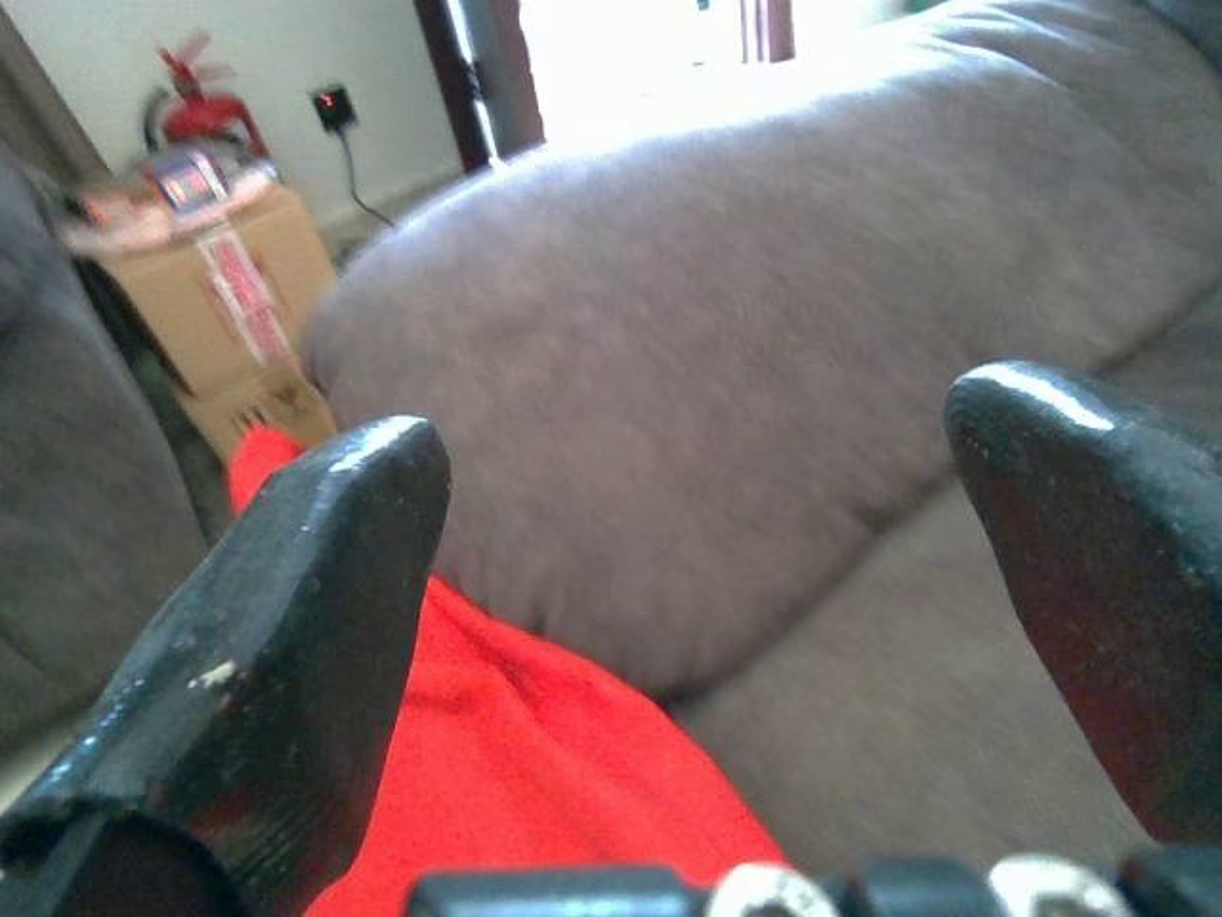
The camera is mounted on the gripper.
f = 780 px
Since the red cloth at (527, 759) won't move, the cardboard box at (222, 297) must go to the right in the image to meet it.
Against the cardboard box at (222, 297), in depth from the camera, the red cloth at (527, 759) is closer.
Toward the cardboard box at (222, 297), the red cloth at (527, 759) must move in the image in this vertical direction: up.
